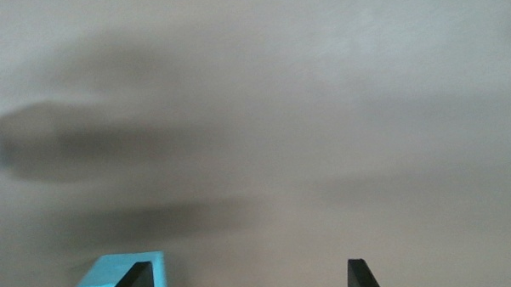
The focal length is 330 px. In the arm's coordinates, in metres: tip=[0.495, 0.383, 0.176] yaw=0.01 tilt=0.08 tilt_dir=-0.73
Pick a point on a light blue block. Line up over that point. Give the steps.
Light blue block: at (110, 268)
Going straight down, the gripper lands at: (251, 173)
Error right in the picture ≈ -0.137 m
Error up in the picture ≈ -0.083 m
Picture right, in the arm's axes = (cos(yaw), sin(yaw)) = (cos(0.01), sin(0.01)) = (1.000, 0.010)
Picture up, in the arm's axes = (-sin(yaw), cos(yaw)) = (-0.010, 1.000)
Move = error right * picture right + error up * picture up = -0.137 * (1.000, 0.010) + (-0.083) * (-0.010, 1.000) = (-0.136, -0.084) m
Target = tip + move = (0.495, 0.383) + (-0.136, -0.084) = (0.359, 0.299) m
Distance to move = sqrt((-0.136)^2 + (-0.084)^2) = 0.160 m
Lined up already (within 0.02 m)? 0.160 >= 0.02, so no
